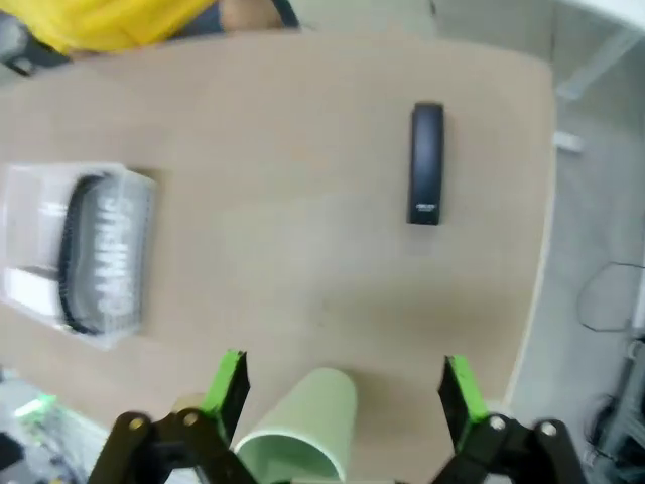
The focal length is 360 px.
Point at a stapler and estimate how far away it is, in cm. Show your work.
Pixel: (425, 164)
Endpoints: (410, 163), (443, 164)
Size in the image = √((443 − 410)² + (164 − 163)²) = 33 px
Actual size ≈ 3.0 cm
Distance = focal length × actual size ÷ size in the image = 360 × 3.0 ÷ 33 = 32.7 cm
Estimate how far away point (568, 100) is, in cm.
106.1
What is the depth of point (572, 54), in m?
1.042
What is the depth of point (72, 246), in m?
0.343
